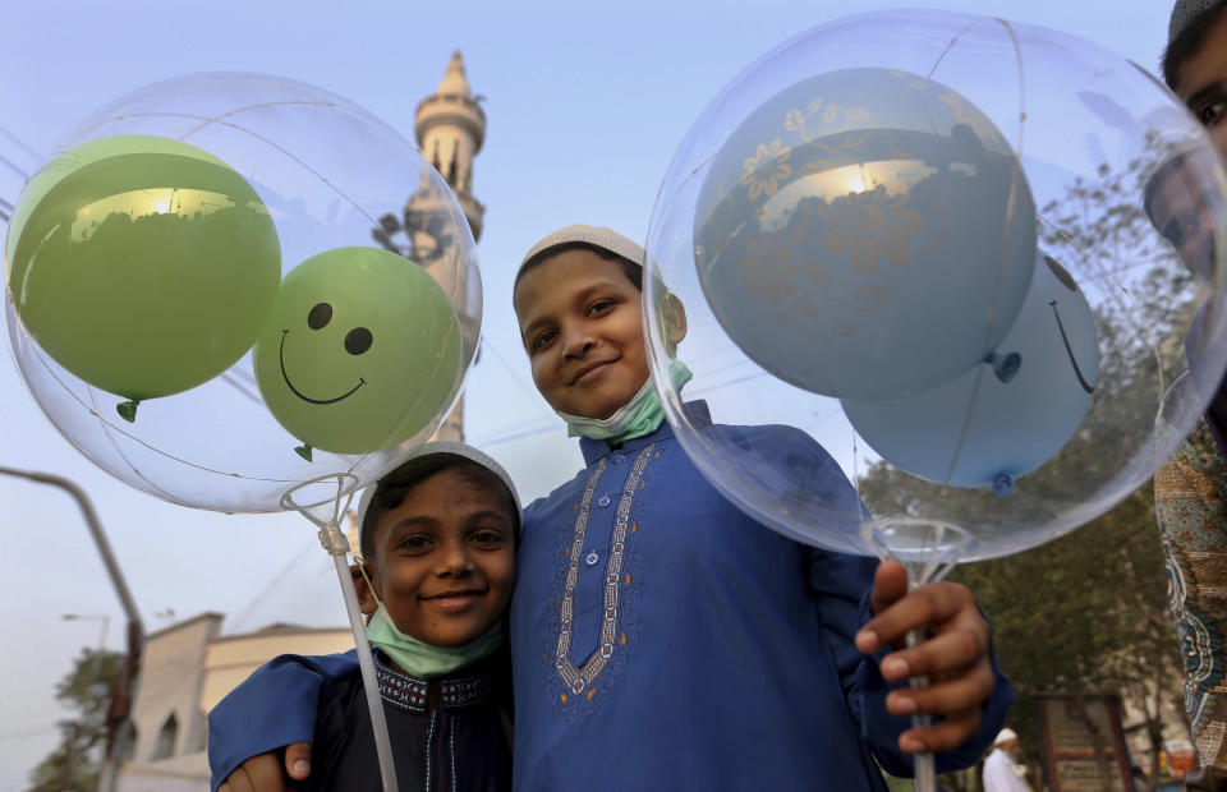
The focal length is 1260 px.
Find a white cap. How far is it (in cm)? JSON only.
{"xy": [442, 450], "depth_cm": 142.3}
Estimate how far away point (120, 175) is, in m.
1.10
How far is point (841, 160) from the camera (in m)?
0.91
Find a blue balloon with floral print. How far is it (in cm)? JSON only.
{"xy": [865, 234], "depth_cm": 90.5}
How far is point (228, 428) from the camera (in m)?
1.20
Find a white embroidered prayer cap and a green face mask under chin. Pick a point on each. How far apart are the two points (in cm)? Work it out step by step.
White embroidered prayer cap: pixel (589, 239), depth ≈ 134.0 cm
Green face mask under chin: pixel (428, 653), depth ≈ 139.5 cm
Offset in the image plane ≈ 48.8 cm
Depth offset = 139.5 - 134.0 = 5.5 cm
Straight-line distance = √(offset in the image plane² + depth offset²) = √(48.8² + 5.5²) = 49.1 cm
